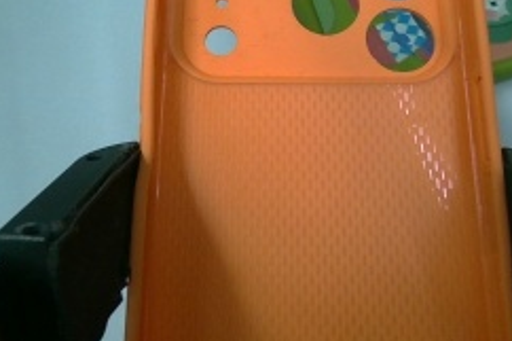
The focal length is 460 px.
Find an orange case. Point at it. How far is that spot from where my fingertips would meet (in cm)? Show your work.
Where the fingertips would meet: at (307, 162), depth ≈ 11.2 cm
Orange case: at (322, 278), depth ≈ 8.6 cm
Ahead = object depth - fingertip depth = 8.6 - 11.2 = -2.6 cm
Right of the fingertips ≈ 0.1 cm
Down from the fingertips ≈ 2.0 cm
Straight-line distance = √(ahead² + right² + down²) = √((-2.6)² + 0.1² + 2.0²) = 3.3 cm
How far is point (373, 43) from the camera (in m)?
0.10
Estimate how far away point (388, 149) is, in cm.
9.1
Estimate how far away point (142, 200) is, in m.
0.08
